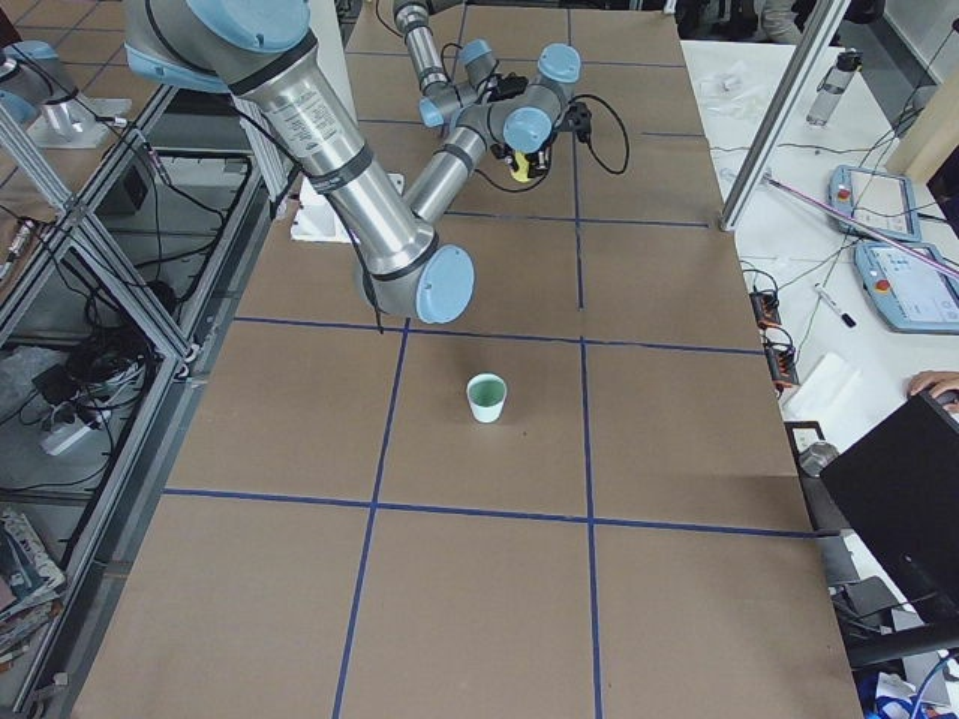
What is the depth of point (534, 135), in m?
0.971
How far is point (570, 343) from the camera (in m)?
1.235
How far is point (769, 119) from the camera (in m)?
1.196
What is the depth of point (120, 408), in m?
1.954
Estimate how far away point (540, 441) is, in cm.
109.7
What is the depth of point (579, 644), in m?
0.892
